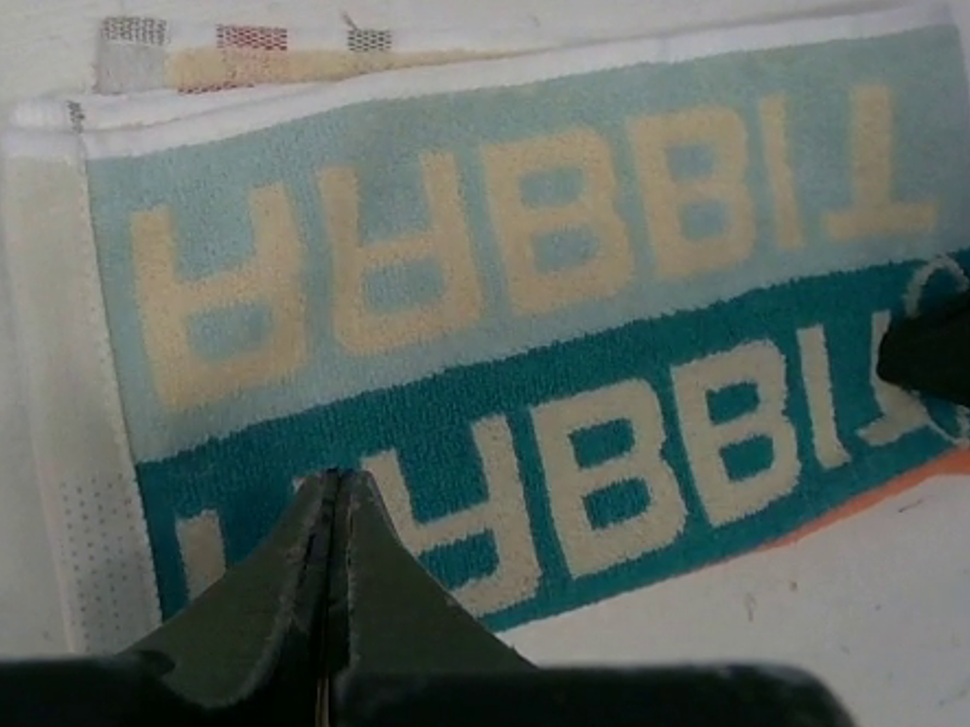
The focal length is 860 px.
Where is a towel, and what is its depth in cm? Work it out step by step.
Location: (579, 292)
Endpoints: (481, 60), (540, 615)
Apparent span = √((540 − 481)² + (615 − 60)²) = 558 px
Real span ≈ 13.7 cm
Distance = focal length × real span ÷ apparent span = 860 × 13.7 ÷ 558 = 21.1 cm
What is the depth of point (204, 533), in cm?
18.6
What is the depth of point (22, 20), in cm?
18.5
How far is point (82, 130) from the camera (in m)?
0.184
